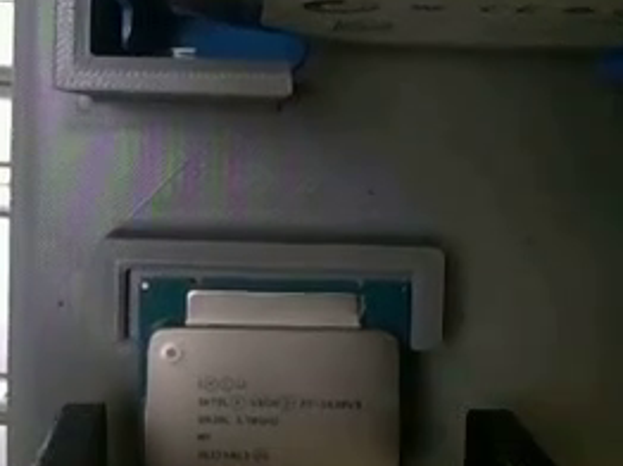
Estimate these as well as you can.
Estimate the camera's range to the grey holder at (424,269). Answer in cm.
16.0cm

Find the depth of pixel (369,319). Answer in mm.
160mm

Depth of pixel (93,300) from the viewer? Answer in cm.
16.6cm

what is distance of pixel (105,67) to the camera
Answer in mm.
125mm

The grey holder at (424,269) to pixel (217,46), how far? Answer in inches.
2.0in

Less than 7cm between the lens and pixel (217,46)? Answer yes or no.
no

